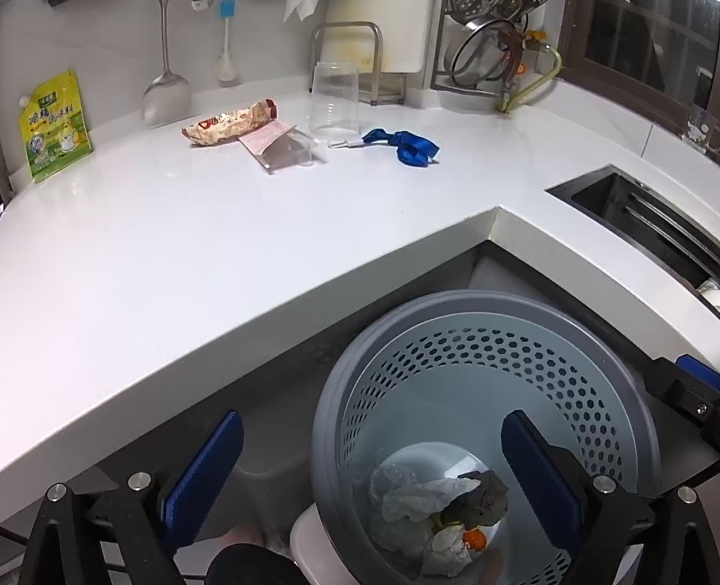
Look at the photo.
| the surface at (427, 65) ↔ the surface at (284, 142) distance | 42.6 centimetres |
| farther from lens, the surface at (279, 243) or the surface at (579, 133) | the surface at (579, 133) |
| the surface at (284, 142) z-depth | 29.5 centimetres |
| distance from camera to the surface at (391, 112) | 52.0 centimetres |
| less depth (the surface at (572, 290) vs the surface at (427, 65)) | the surface at (572, 290) |
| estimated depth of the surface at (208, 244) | 19.9 centimetres |
